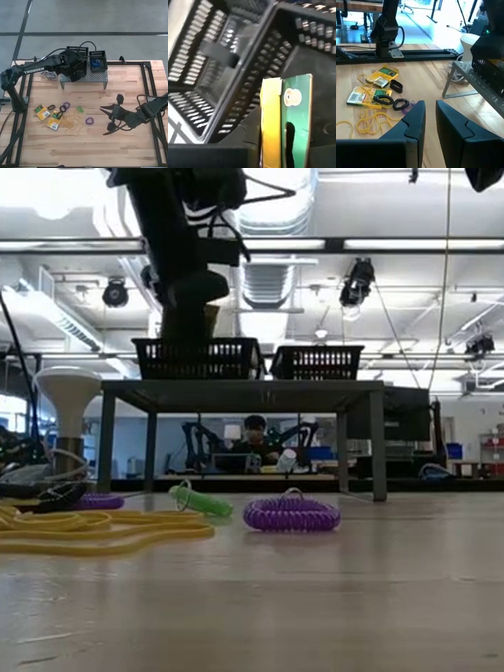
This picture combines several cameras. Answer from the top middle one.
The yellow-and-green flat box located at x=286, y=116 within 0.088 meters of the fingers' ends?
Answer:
yes
